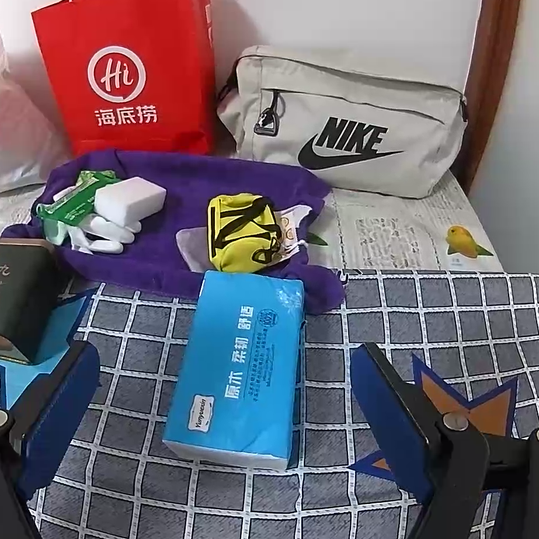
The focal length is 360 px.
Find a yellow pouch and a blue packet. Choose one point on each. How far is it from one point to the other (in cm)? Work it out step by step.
Yellow pouch: at (245, 237), depth ~ 37.2 cm
Blue packet: at (235, 390), depth ~ 23.9 cm
Gap in the image plane ~ 11.2 cm
Depth gap = 37.2 - 23.9 = 13.3 cm
Straight-line distance = sqrt(gap in the image plane**2 + depth gap**2) = sqrt(11.2**2 + 13.3**2) = 17.4 cm
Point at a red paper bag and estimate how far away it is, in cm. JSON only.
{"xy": [128, 55], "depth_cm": 40.9}
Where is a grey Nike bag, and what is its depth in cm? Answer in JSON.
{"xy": [365, 129], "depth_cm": 42.7}
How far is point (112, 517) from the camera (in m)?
0.217
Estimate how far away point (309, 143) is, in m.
0.447
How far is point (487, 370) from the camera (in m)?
0.281
